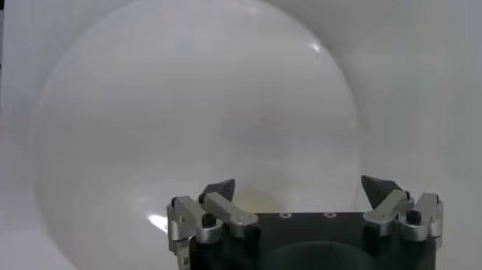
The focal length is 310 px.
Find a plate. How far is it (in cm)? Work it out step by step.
Location: (172, 122)
Edge pixels: (38, 186), (339, 68)
Size in pixels = sqrt((339 - 38)**2 + (186 - 68)**2) = 323 px
Physical size ~ 31.0 cm
Distance from the camera = focal length * physical size / size in pixels = 310 * 31.0 / 323 = 29.8 cm
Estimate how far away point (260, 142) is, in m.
0.33
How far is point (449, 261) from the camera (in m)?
0.38
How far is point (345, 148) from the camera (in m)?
0.34
